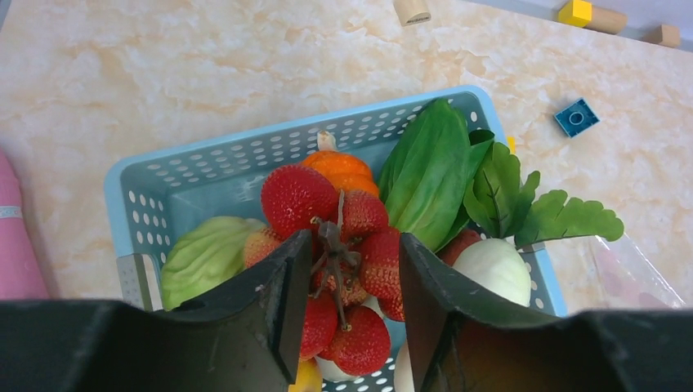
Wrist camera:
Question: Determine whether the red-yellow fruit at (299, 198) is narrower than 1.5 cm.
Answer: No

